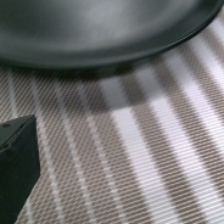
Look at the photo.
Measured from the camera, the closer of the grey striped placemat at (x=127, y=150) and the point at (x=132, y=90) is the grey striped placemat at (x=127, y=150).
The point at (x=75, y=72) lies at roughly 16 centimetres from the camera.
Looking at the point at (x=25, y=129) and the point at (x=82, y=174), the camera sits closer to the point at (x=25, y=129).
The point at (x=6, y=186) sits 7 centimetres from the camera.
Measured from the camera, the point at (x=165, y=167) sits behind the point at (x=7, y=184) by 6 centimetres.
